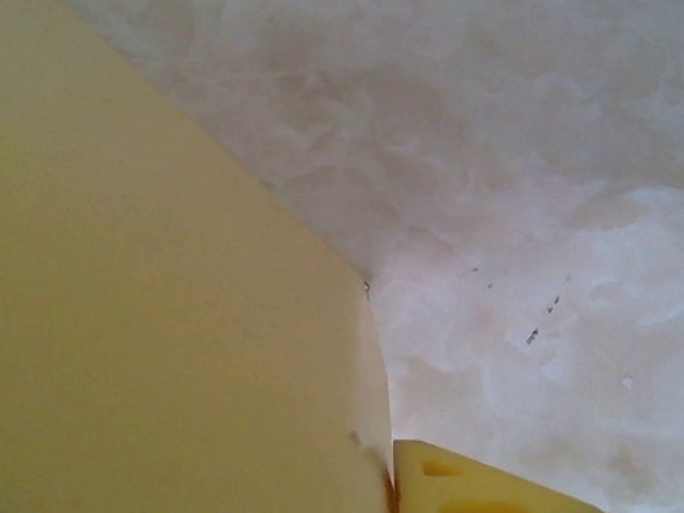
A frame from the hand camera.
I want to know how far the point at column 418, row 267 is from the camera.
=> approximately 8.2 in
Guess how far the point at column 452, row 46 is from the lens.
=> approximately 7.7 in
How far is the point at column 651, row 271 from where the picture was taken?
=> approximately 7.9 in
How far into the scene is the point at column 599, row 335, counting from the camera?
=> approximately 8.1 in
